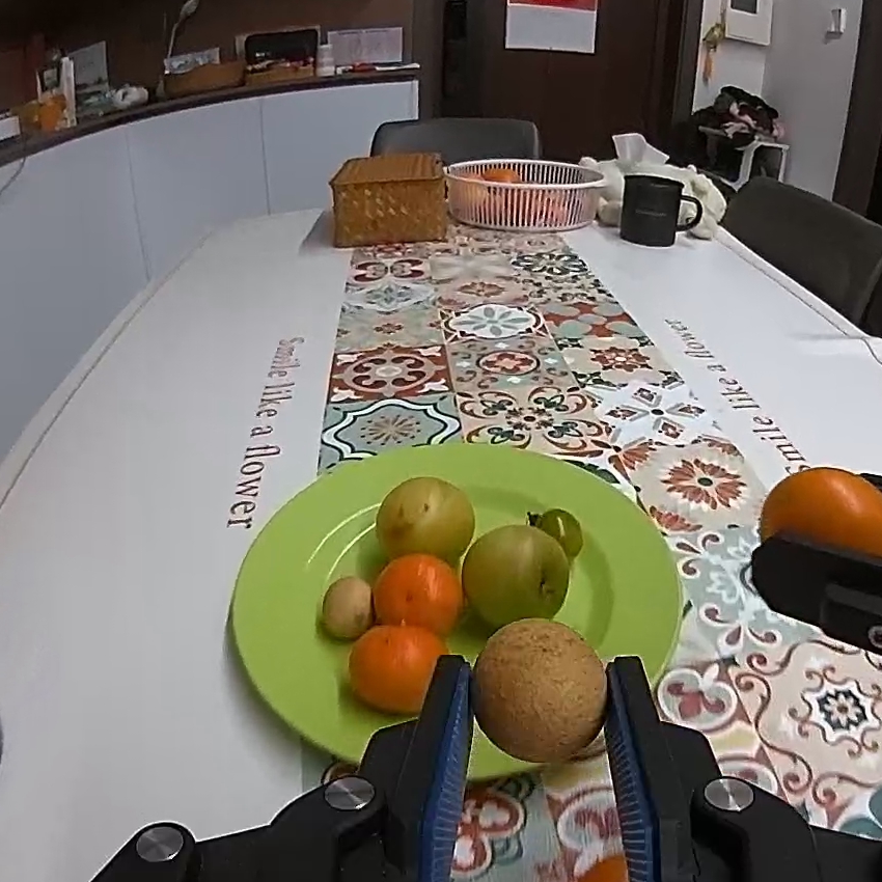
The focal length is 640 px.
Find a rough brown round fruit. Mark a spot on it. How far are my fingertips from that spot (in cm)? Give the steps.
Where the fingertips would meet: pixel (536, 679), depth ~ 13.1 cm
Rough brown round fruit: pixel (542, 689), depth ~ 10.9 cm
Ahead = object depth - fingertip depth = 10.9 - 13.1 = -2.2 cm
Right of the fingertips ~ 0.1 cm
Down from the fingertips ~ -0.4 cm
Straight-line distance = sqrt(ahead**2 + right**2 + down**2) = sqrt((-2.2)**2 + 0.1**2 + (-0.4)**2) = 2.2 cm
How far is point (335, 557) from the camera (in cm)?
33.0
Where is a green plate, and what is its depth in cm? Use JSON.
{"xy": [629, 576], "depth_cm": 31.9}
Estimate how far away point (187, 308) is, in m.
0.64
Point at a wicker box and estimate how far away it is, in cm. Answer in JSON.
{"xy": [390, 199], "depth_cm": 77.0}
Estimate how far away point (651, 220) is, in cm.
83.5
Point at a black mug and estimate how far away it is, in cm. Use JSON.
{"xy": [654, 208], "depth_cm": 82.4}
